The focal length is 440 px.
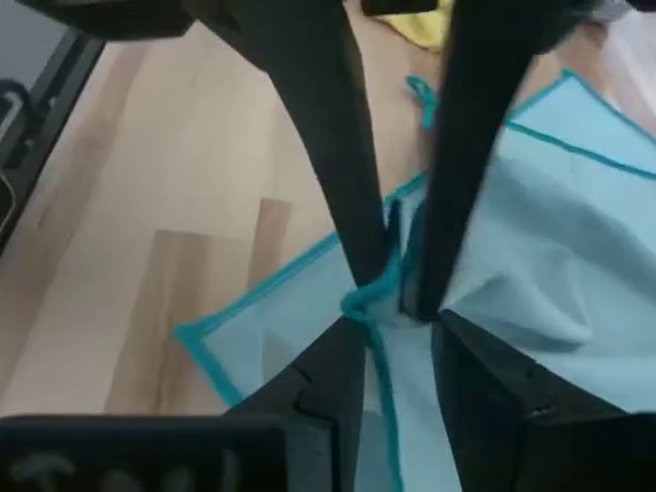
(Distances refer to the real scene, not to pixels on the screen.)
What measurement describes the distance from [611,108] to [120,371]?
1.230 feet

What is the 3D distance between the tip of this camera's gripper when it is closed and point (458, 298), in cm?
10.9

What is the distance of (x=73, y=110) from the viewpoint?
229 mm

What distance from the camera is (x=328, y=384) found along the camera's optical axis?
0.066 metres

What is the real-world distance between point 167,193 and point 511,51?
175 millimetres

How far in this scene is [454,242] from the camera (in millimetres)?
91

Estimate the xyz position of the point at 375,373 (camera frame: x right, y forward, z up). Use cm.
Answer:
(2.0, 18.5, -5.4)

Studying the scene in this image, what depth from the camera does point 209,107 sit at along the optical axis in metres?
0.248

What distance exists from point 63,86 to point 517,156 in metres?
0.263

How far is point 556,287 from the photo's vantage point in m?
0.228

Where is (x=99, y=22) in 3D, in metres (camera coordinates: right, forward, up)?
(-0.056, 0.112, 0.055)

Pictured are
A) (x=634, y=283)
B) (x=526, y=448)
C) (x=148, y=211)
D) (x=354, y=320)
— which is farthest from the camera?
(x=634, y=283)

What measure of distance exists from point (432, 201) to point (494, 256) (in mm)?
158

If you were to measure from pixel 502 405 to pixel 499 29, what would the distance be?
6.1 cm

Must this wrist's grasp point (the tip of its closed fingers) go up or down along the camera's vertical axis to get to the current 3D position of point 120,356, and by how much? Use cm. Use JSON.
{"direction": "down", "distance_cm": 2.2}

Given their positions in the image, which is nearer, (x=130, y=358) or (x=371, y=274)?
(x=371, y=274)

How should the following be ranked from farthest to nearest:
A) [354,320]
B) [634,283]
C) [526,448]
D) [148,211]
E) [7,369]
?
[634,283], [148,211], [7,369], [354,320], [526,448]

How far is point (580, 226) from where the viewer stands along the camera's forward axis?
0.824ft

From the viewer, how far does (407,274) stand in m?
0.102

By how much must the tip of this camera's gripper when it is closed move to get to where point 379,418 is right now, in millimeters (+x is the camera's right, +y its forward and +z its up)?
(4, 68, -50)

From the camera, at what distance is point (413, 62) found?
311mm

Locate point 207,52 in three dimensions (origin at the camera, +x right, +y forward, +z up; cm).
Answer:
(-7.2, 27.1, 11.6)

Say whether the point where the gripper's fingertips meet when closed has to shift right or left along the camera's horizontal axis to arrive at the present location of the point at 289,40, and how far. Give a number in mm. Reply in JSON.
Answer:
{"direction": "left", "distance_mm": 24}

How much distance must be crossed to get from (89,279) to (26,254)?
27 mm

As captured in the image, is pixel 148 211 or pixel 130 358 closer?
pixel 130 358

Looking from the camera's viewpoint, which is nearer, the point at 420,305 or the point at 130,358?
the point at 420,305

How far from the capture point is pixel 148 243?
19.8cm
